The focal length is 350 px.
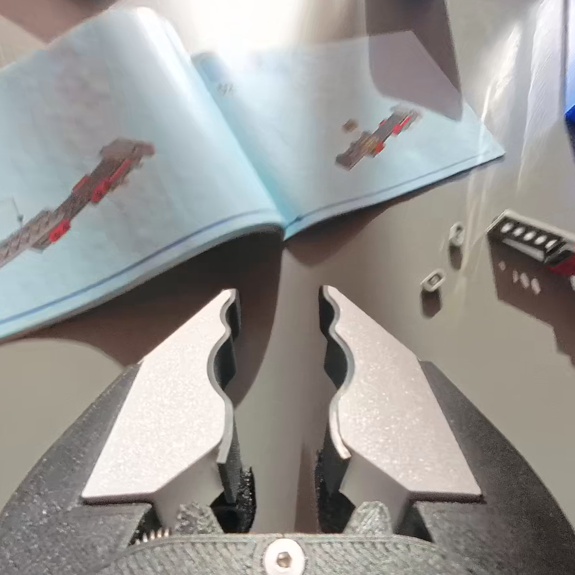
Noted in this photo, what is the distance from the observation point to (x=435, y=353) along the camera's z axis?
0.18 meters

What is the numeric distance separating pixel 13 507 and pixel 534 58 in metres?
0.46

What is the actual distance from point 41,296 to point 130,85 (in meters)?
0.10

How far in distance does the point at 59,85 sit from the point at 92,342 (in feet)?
0.40

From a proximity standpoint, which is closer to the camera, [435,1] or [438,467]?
[438,467]

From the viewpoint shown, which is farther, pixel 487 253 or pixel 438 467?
pixel 487 253

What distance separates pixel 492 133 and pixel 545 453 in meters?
0.23

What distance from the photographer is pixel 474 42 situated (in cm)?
32.5

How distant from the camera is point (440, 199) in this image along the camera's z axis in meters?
0.23

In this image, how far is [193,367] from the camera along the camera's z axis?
0.293ft

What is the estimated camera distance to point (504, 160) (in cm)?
26.9

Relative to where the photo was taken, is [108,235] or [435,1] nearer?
[108,235]

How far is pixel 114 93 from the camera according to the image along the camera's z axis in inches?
6.67

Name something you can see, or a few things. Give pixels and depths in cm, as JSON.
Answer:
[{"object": "open light-blue instruction booklet", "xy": [94, 140], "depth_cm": 16.4}]

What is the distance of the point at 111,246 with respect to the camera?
0.15 m

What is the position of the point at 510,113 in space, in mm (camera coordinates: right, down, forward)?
(176, -133, 295)

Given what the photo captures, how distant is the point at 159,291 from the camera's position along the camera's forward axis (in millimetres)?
158

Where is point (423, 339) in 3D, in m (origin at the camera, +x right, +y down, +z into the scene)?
(0.073, 0.030, 0.184)
